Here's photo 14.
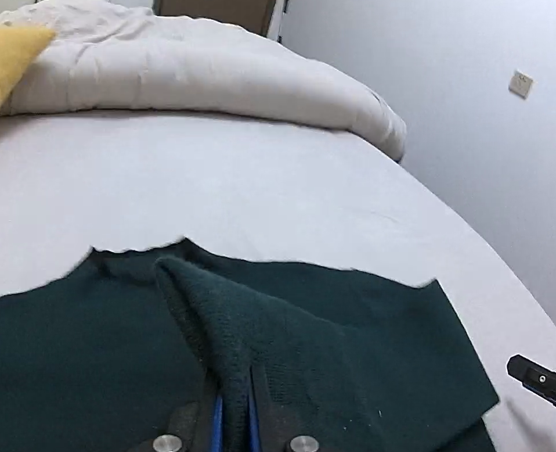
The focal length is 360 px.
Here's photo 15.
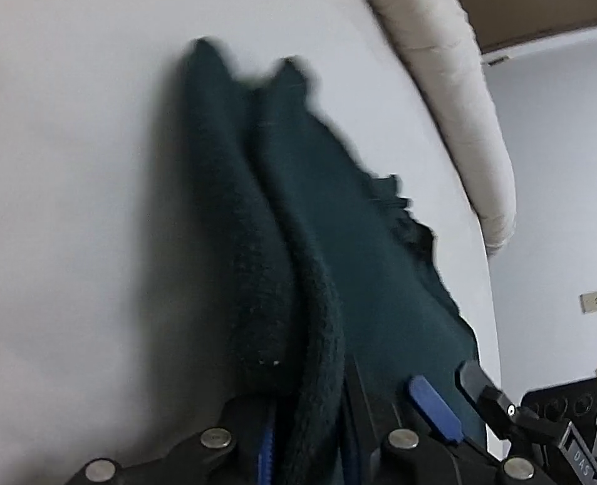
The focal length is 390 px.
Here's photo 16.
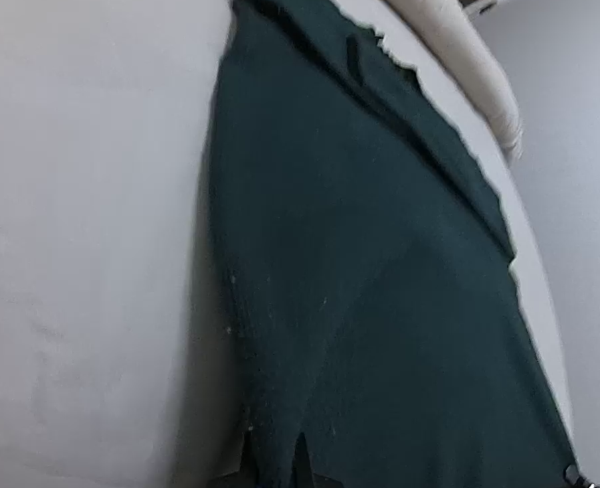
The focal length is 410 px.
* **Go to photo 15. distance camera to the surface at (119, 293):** 11.3 cm.
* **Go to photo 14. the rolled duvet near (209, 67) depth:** 66.1 cm.
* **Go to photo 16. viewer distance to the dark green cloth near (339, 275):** 19.8 cm.
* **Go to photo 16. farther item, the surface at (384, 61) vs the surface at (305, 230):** The surface at (384, 61).
